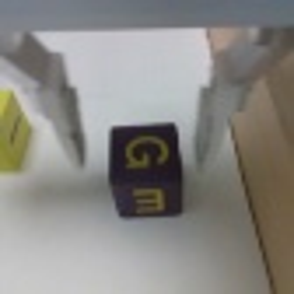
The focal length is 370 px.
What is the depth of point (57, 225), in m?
0.20
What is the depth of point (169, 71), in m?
0.27
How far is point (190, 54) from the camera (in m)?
0.28
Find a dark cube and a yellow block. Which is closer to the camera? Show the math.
Dark cube: pixel (148, 169), depth ≈ 17.8 cm
Yellow block: pixel (12, 131), depth ≈ 21.6 cm
Compare the depths: 17.8 < 21.6
Closer: dark cube
